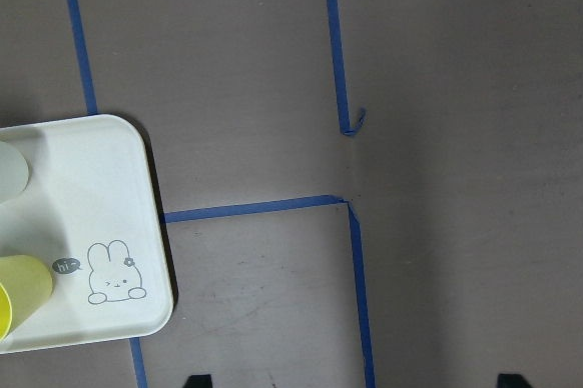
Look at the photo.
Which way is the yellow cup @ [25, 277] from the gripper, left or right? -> Left
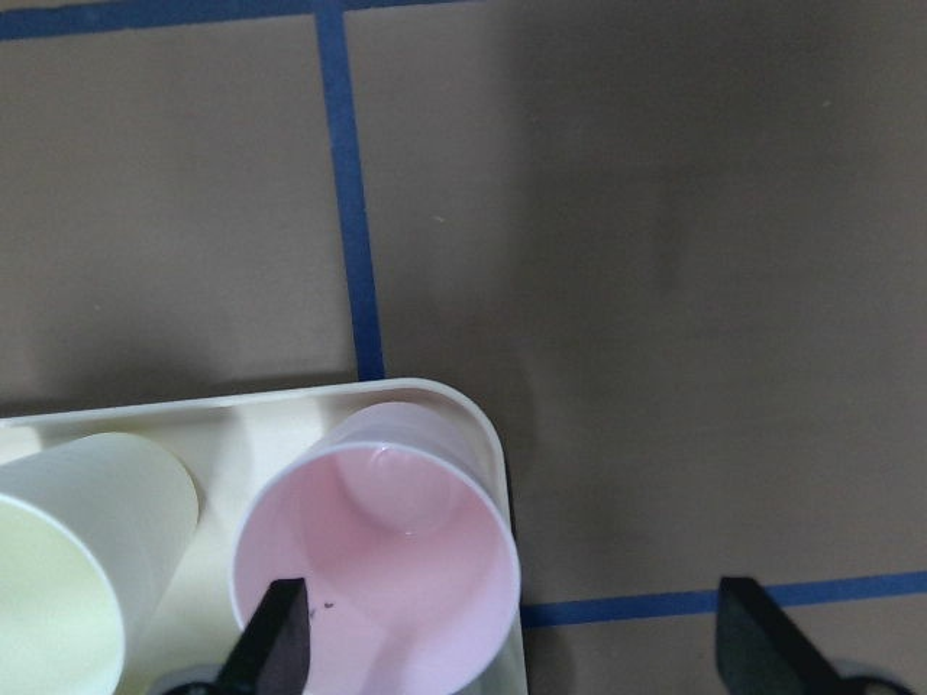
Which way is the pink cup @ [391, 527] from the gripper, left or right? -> Left
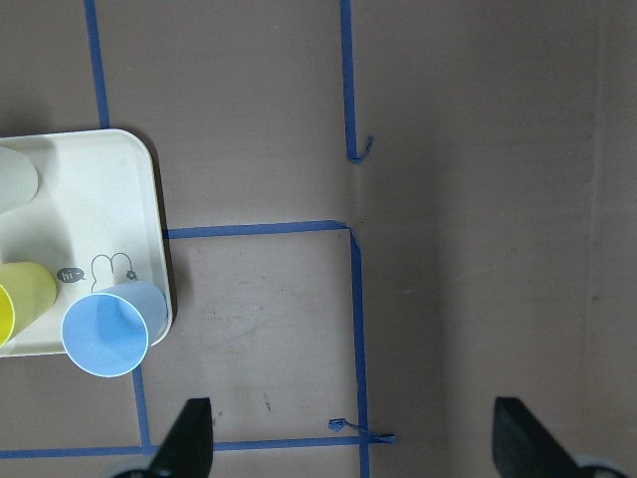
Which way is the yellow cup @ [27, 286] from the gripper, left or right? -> Left
